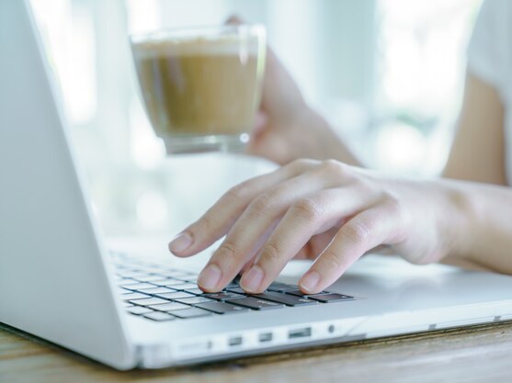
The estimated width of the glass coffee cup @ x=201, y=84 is 9 centimeters.
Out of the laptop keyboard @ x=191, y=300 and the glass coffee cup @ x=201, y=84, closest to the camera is the laptop keyboard.
